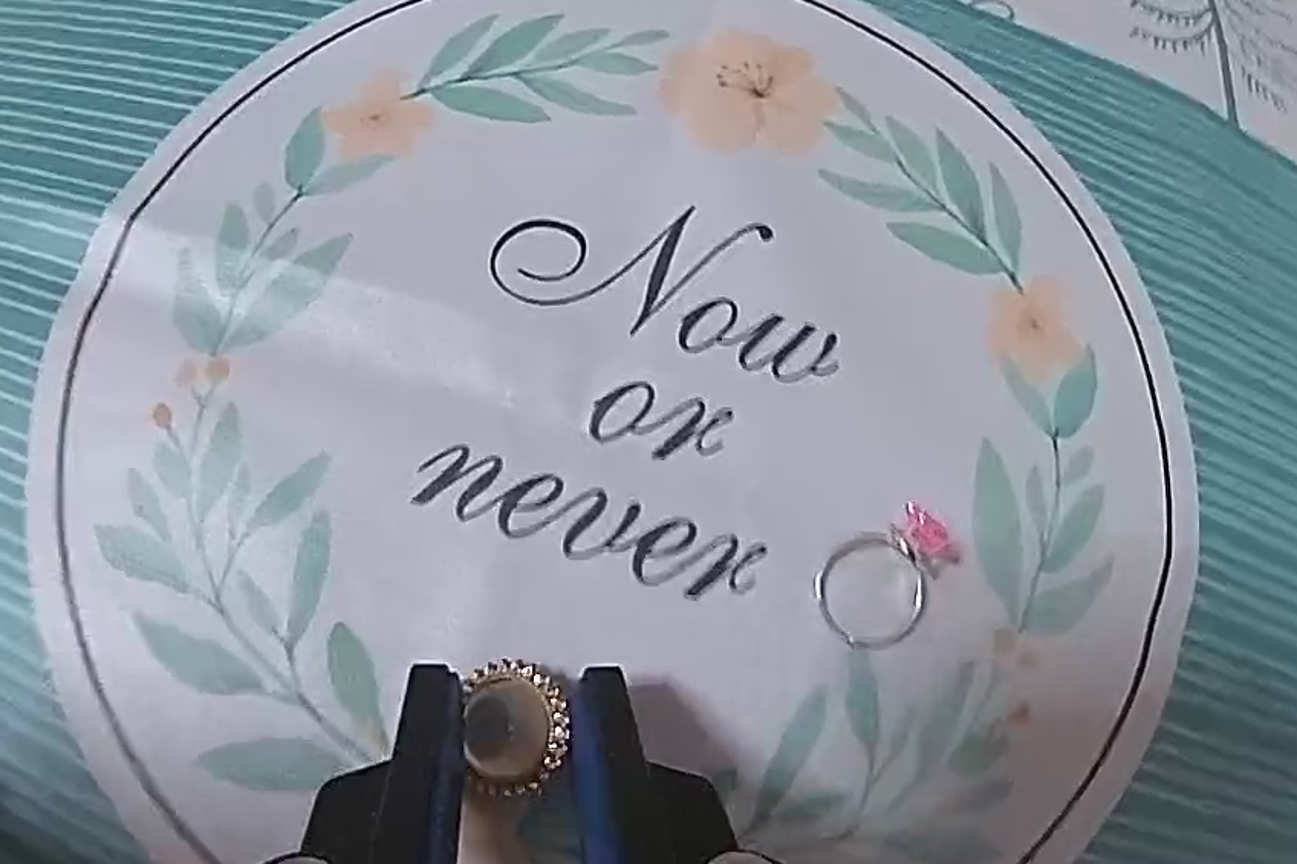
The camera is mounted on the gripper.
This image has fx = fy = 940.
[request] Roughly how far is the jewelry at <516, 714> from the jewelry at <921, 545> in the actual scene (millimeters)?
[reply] 67
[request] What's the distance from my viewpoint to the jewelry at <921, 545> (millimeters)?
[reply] 135
